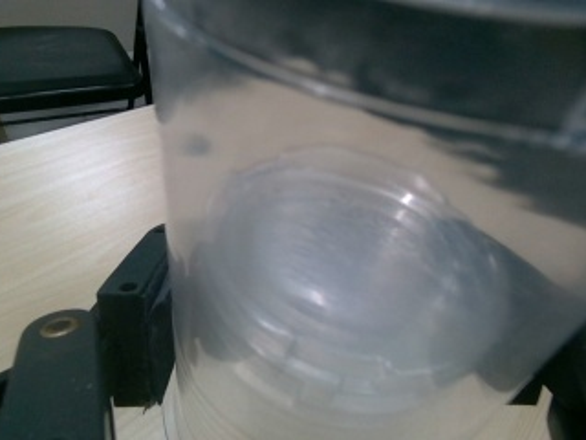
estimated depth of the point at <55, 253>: 27 cm
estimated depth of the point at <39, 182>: 32 cm
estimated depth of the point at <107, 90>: 94 cm
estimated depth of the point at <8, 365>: 21 cm
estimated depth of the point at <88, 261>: 27 cm
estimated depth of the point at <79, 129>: 38 cm
